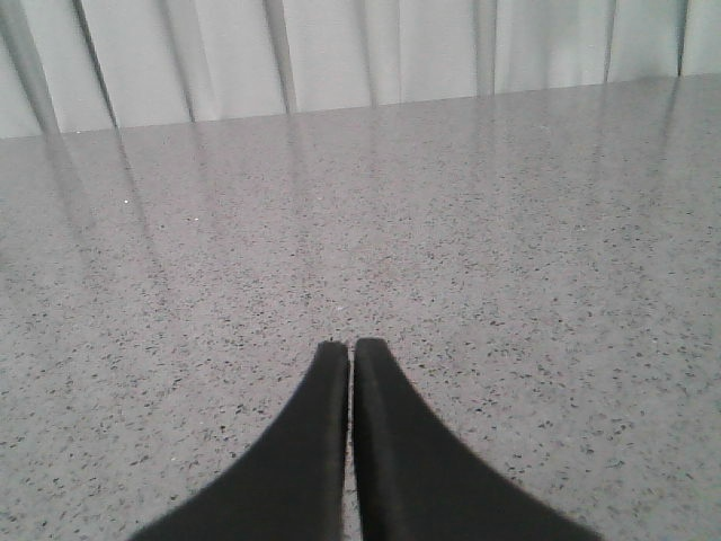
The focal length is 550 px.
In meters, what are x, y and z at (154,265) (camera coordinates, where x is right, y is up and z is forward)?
(-0.131, -0.014, 0.382)

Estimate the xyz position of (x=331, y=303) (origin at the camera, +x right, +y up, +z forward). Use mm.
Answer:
(-8, -33, 315)

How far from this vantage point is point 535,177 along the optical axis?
45.1cm

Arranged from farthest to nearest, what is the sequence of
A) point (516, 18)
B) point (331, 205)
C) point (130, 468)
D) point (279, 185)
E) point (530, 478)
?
point (516, 18), point (279, 185), point (331, 205), point (130, 468), point (530, 478)

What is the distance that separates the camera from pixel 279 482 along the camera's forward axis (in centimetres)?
6.8

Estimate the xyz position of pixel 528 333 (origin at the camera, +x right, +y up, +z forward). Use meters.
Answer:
(0.089, -0.043, 0.273)

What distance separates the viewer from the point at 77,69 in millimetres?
712

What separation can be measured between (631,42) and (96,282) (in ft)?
2.164

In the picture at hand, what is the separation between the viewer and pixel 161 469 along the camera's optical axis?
0.733 feet

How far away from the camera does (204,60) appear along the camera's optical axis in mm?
709

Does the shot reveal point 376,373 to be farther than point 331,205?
No

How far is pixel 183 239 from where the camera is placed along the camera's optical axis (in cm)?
41.7

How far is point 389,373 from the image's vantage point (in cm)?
10.2

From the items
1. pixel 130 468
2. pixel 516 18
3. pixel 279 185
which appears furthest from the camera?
pixel 516 18

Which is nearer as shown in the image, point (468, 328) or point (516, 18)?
point (468, 328)

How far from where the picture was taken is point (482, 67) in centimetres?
70.1

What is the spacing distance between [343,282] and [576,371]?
0.457 ft

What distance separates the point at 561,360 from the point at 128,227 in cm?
34.1

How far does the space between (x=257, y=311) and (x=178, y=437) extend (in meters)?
0.092

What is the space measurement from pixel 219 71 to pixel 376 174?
1.061 feet

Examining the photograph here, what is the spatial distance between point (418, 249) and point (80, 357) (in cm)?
20.6

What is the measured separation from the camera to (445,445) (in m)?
0.079

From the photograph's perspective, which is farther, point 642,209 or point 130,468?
point 642,209
